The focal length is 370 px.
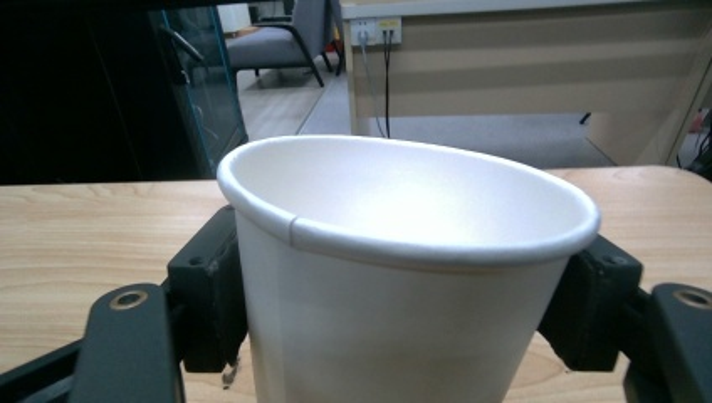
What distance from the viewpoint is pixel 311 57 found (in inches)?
121.98

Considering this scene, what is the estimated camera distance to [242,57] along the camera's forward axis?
9.455 feet

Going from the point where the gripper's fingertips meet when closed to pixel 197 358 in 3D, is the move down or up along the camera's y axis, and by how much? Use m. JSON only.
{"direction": "down", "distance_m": 0.025}

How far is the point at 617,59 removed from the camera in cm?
121.1

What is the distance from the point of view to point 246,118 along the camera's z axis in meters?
2.502

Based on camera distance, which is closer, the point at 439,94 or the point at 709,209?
the point at 709,209

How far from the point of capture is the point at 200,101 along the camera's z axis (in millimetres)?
1483

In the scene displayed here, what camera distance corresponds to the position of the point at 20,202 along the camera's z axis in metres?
0.329

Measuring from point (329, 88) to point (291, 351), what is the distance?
311.5 cm

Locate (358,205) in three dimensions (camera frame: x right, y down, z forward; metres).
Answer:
(0.001, 0.001, 0.107)

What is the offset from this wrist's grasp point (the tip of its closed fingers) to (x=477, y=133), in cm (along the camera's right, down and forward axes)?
(67.5, -38.3, 191.7)

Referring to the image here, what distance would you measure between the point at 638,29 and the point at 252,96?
250.5cm

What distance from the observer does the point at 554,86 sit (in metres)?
1.272

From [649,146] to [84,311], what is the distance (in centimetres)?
181.0

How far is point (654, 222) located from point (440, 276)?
0.273 meters

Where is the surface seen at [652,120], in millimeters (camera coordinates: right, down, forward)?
(1153, -314, 1403)

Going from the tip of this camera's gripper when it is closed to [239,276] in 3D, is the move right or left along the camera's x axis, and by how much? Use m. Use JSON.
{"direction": "left", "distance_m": 0.033}

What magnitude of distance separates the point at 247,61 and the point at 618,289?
10.446 feet

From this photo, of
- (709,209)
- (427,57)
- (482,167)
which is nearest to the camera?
(482,167)

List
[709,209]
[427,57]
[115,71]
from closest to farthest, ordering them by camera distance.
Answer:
[709,209] < [115,71] < [427,57]

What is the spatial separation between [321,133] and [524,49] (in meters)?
1.229

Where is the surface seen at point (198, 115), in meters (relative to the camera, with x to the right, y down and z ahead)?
(-0.624, -0.345, 1.459)

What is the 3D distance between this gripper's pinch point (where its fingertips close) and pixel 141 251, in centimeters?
21.5

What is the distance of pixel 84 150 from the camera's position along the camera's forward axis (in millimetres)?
1155

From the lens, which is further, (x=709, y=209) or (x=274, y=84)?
(x=274, y=84)

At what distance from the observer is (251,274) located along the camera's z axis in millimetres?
65

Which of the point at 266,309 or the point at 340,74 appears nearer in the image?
the point at 266,309
